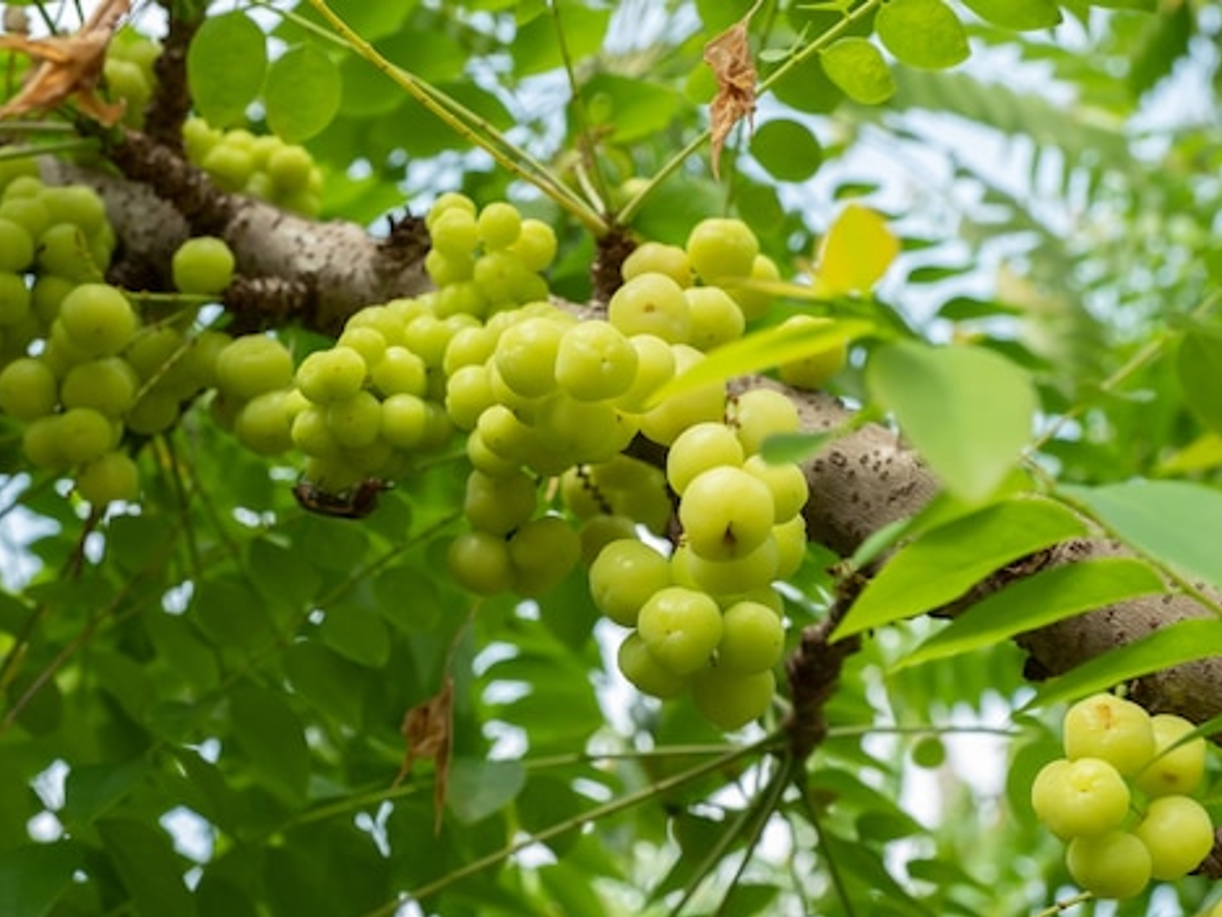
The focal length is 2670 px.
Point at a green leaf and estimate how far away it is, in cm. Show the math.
Location: (1040, 605)
Endpoints: (897, 665), (1150, 566)
Apparent size = √((1150 − 897)² + (665 − 566)²) = 272 px
Real size ≈ 5.9 cm
Distance from the camera = focal length × real size / apparent size = 2670 × 5.9 / 272 = 57.9 cm
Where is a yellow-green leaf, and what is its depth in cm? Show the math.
Location: (764, 352)
Endpoints: (652, 394), (868, 321)
Apparent size = √((868 − 652)² + (394 − 321)²) = 228 px
Real size ≈ 4.6 cm
Distance from the camera = focal length × real size / apparent size = 2670 × 4.6 / 228 = 53.9 cm
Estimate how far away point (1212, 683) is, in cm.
65.6
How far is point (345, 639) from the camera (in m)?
0.866
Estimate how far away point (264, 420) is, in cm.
78.8
